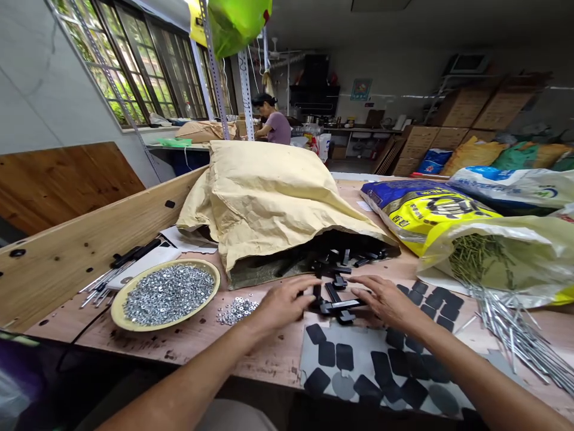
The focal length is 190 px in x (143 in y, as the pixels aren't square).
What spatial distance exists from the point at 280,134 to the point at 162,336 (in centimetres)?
191.0

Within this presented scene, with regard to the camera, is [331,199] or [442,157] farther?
[442,157]

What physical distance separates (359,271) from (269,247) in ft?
0.78

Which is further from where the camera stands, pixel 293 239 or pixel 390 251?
pixel 390 251

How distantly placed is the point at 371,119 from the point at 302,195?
11.955 ft

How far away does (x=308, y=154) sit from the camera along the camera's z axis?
70.8 centimetres

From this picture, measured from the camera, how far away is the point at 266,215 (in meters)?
0.48

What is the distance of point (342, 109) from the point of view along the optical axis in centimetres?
323.3

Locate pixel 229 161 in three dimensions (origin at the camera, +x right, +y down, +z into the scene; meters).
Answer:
(-0.185, -0.230, 0.605)

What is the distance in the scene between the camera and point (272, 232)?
456 mm

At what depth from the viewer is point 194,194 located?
60.6cm

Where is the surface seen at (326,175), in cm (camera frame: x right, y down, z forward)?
(13.5, -17.9, 63.0)

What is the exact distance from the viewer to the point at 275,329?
275 millimetres

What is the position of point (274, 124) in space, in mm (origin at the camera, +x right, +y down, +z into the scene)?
(-107, -1084, 1669)

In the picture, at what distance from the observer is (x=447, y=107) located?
197.1cm

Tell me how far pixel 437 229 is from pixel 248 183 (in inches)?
20.07

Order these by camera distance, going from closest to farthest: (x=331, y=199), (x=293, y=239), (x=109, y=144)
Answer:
(x=293, y=239)
(x=331, y=199)
(x=109, y=144)

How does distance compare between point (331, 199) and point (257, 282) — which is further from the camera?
point (331, 199)

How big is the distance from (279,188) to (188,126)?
70.94 inches

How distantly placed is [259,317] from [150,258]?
1.178 ft

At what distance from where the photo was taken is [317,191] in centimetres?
55.1

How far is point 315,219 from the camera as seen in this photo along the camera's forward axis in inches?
17.47

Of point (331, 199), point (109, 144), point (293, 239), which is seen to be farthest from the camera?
point (109, 144)
